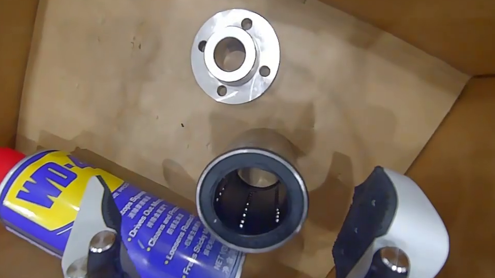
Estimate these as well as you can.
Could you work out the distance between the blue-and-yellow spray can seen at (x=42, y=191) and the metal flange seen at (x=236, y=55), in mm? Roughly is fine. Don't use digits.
one hundred forty-one millimetres
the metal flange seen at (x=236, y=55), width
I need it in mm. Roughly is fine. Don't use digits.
fifty-four millimetres
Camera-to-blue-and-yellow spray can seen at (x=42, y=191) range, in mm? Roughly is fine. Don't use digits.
one hundred forty-two millimetres
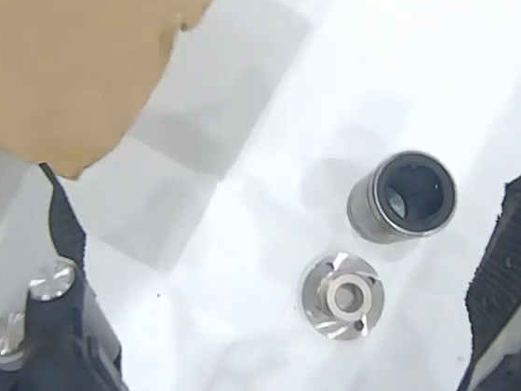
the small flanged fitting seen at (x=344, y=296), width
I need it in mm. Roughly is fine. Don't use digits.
fifty-eight millimetres
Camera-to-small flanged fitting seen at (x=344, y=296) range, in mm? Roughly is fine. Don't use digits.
three hundred one millimetres
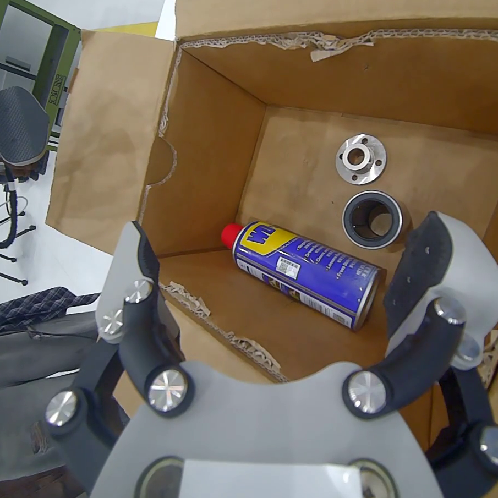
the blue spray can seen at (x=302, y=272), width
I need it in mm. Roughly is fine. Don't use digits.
sixty-two millimetres
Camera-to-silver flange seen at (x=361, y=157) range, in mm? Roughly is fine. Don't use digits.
two hundred ninety-seven millimetres
